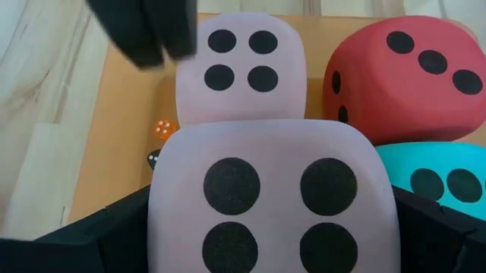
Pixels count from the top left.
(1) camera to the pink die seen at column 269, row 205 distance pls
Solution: 7.2 cm
